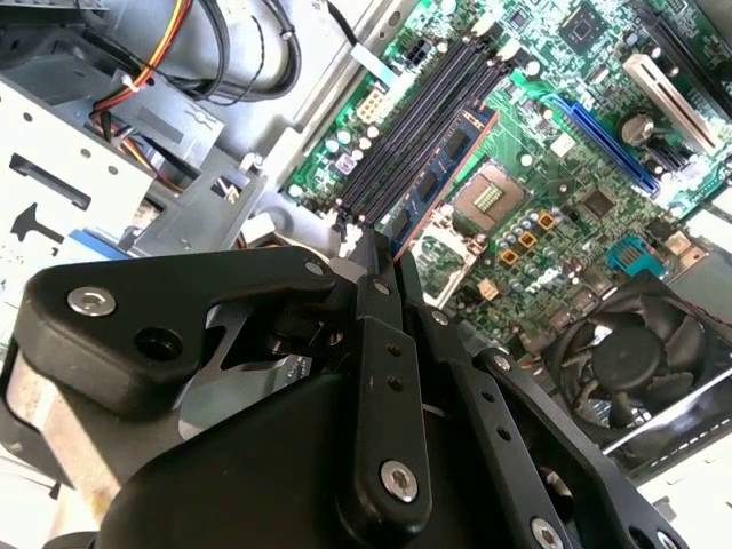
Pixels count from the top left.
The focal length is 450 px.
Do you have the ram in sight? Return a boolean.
true
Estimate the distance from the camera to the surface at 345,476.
About 63 millimetres from the camera.
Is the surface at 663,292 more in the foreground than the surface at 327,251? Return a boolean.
true
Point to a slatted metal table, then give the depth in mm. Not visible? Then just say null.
null
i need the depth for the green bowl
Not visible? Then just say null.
null
